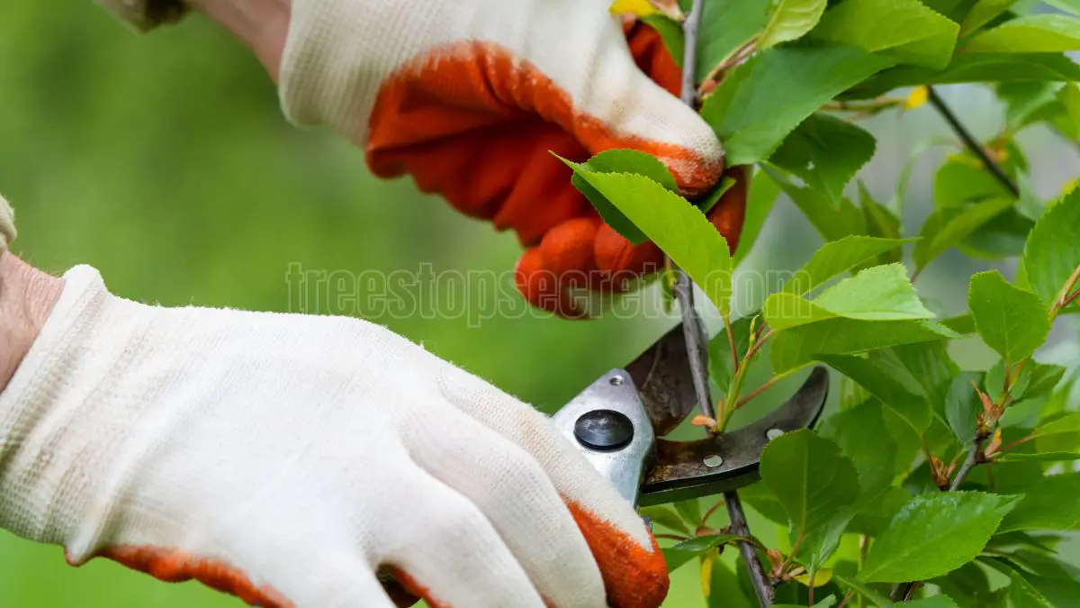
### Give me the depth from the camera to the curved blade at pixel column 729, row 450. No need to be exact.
16 inches

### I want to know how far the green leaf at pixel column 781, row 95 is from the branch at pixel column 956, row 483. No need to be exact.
5 inches

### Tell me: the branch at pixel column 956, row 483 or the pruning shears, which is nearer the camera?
the branch

